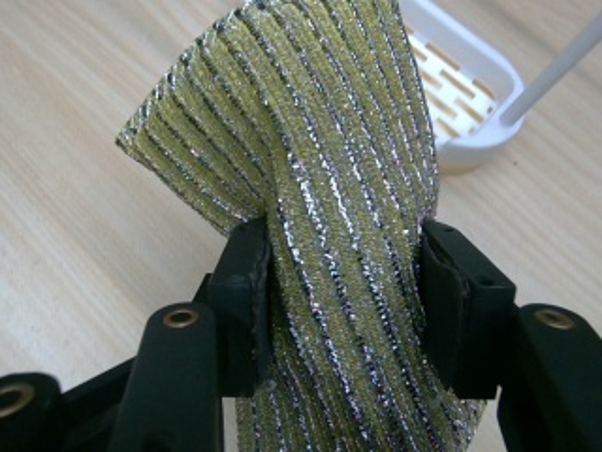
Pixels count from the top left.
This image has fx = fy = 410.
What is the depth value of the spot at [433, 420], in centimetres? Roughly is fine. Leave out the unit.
9

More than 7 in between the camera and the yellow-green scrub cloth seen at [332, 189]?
No

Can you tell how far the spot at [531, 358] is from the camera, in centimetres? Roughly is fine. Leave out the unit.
6

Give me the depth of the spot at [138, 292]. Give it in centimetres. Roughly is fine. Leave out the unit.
17

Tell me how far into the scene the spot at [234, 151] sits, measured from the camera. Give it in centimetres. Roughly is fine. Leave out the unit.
10

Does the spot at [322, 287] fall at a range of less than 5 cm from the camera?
No

